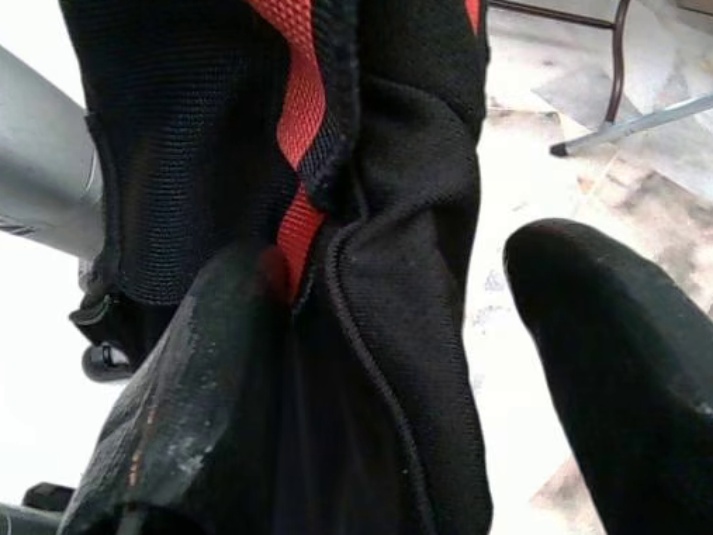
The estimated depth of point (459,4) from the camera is 0.088 m.
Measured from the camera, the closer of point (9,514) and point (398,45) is point (398,45).
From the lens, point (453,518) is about 0.070 m away.
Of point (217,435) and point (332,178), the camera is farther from point (332,178).
